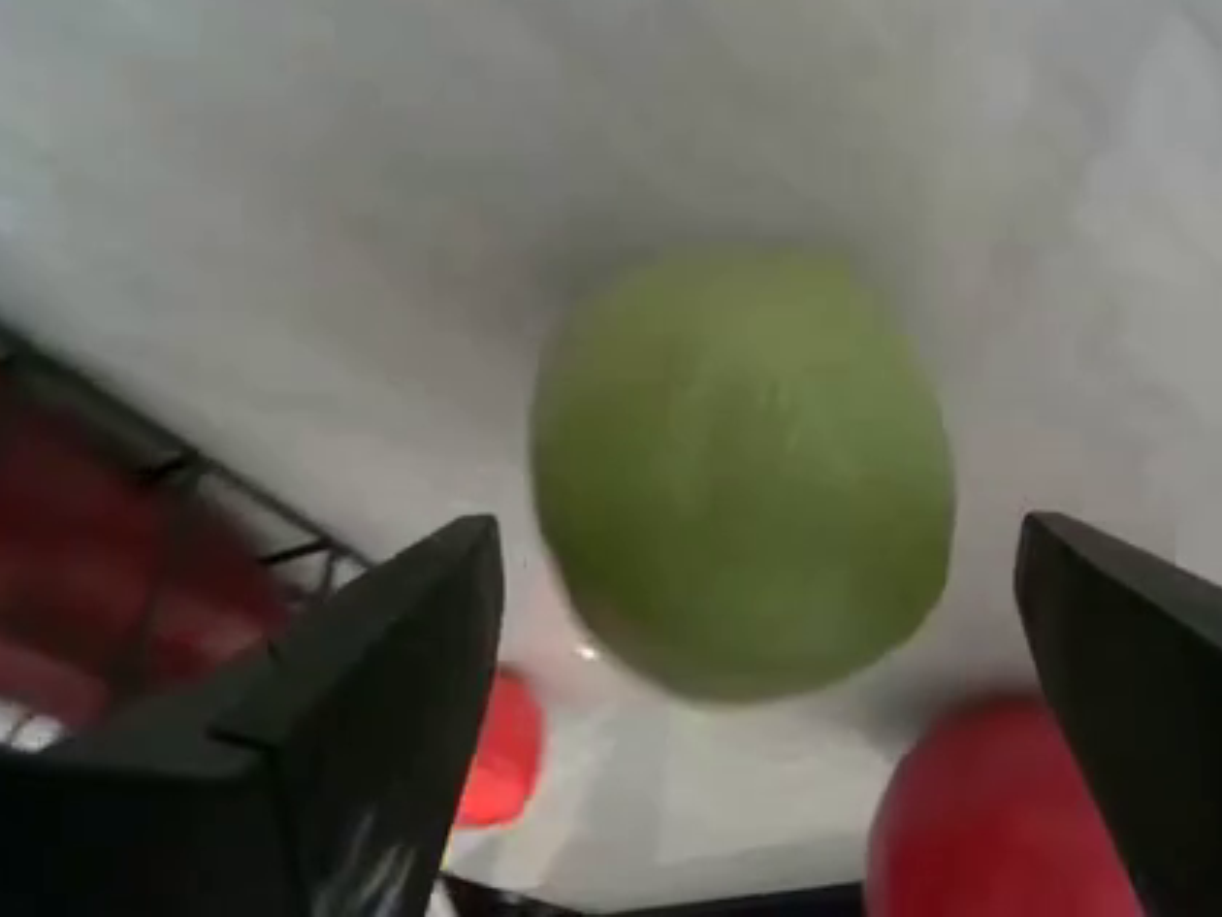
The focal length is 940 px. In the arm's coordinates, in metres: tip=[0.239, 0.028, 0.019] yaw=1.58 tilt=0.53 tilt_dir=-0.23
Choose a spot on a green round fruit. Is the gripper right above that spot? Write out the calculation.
Green round fruit: pixel (743, 475)
Going straight down, the gripper lands at: (778, 412)
Gap right in the image ≈ -0.003 m
Gap up in the image ≈ 0.029 m, after correcting for the viewing angle (in raw pixels, the point is below the landing spot)
Image right, in the arm's axes = (cos(yaw), sin(yaw)) = (cos(1.58), sin(1.58)) = (-0.009, 1.000)
Image up, in the arm's axes = (-sin(yaw), cos(yaw)) = (-1.000, -0.009)
Move = gap right × image right + gap up × image up = -0.003 × (-0.009, 1.000) + 0.029 × (-1.000, -0.009) = (-0.029, -0.003) m
Goal = tip + move = (0.239, 0.028) + (-0.029, -0.003) = (0.210, 0.025) m
Length of the move = √((-0.029)² + (-0.003)²) = 0.029 m
Lined up (within 0.02 m)? 0.029 ≥ 0.02, so no
